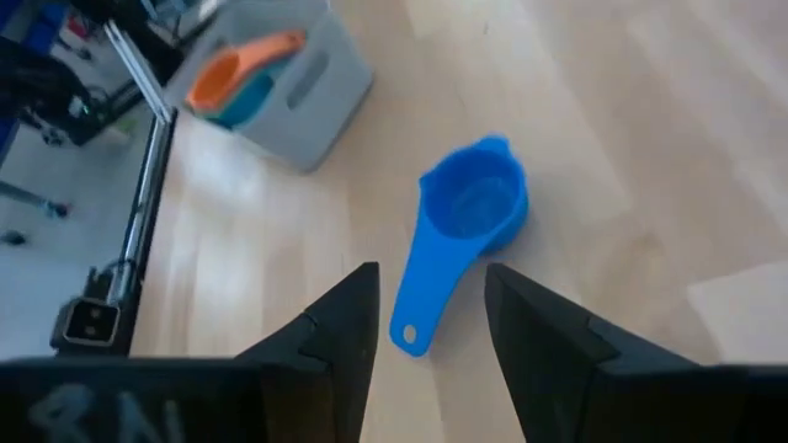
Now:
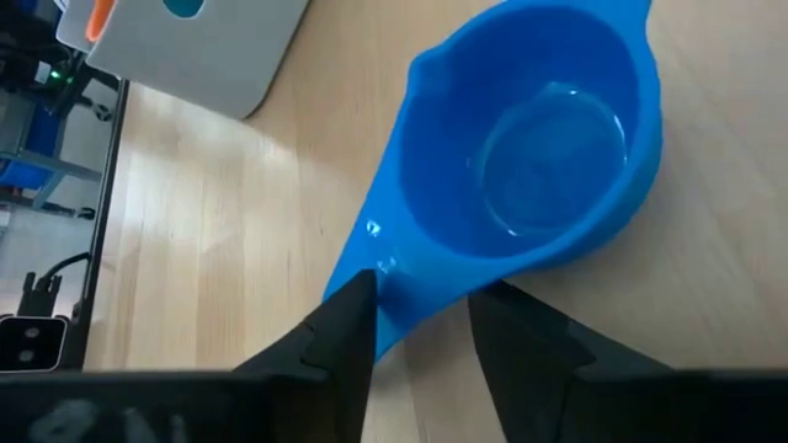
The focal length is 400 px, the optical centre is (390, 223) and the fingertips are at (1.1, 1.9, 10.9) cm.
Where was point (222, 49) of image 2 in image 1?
[307, 133]
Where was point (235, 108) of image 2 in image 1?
[304, 168]
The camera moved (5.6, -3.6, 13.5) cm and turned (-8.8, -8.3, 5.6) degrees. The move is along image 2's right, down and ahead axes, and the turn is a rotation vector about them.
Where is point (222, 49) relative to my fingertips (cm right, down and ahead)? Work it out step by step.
Same point in image 1: (307, 133)
Lens distortion: small
With the camera's turn undone = (307, 133) rotated by (8.8, 8.3, -5.6) degrees = (352, 74)
Parallax in x = 352 − 222 = 130 px
Pixels from centre = 352 − 390 = -38 px
Depth = (focal length × move right − pixels from centre × move ahead) / parallax = (400 × 5.6 − (-38) × 13.5) / 130 = (2240 − (-513)) / 130 = 2753 / 130 = 21.2 cm
Right of the camera = (x − centre x) × depth / focal length = (222 − 390) × 21.2 / 400 = -8.9 cm
Down from the camera = (y − centre y) × depth / focal length = (49 − 223) × 21.2 / 400 = -9.2 cm
From the fingertips = (right, down, depth) − fingertips = (-8.9, -9.2, 21.2) − (1.1, 1.9, 10.9) = (-10.0, -11.1, 10.3) cm
Is that point where the fingertips would close? no
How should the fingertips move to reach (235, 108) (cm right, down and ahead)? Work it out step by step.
Same point in image 1: (304, 168)
Lens distortion: small
With the camera's turn undone = (304, 168) rotated by (8.8, 8.3, -5.6) degrees = (353, 112)
Parallax in x = 353 − 235 = 118 px
Pixels from centre = 353 − 390 = -37 px
Depth = (focal length × move right − pixels from centre × move ahead) / parallax = (400 × 5.6 − (-37) × 13.5) / 118 = (2240 − (-499.5)) / 118 = 2739.5 / 118 = 23.2 cm
Right of the camera = (x − centre x) × depth / focal length = (235 − 390) × 23.2 / 400 = -9.0 cm
Down from the camera = (y − centre y) × depth / focal length = (108 − 223) × 23.2 / 400 = -6.7 cm
From the fingertips = (right, down, depth) − fingertips = (-9.0, -6.7, 23.2) − (1.1, 1.9, 10.9) = (-10.1, -8.6, 12.3) cm
Is that point where the fingertips would close? no
